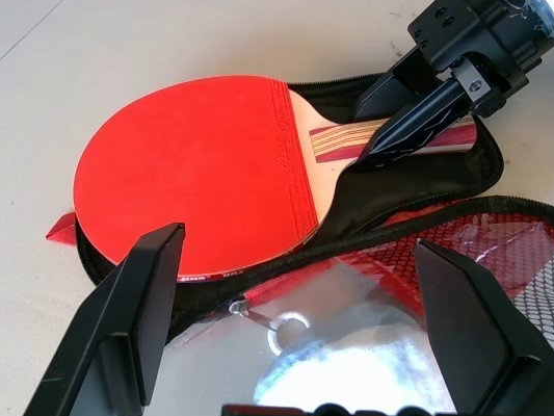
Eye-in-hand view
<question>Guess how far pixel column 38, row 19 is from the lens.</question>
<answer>~43.0 centimeters</answer>
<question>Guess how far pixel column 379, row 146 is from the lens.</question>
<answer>~26.1 centimeters</answer>
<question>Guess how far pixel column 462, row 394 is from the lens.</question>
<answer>~9.4 centimeters</answer>
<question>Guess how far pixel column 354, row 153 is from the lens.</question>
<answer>~27.2 centimeters</answer>
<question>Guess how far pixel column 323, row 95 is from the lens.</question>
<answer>~31.2 centimeters</answer>
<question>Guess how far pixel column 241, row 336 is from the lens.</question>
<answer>~23.0 centimeters</answer>
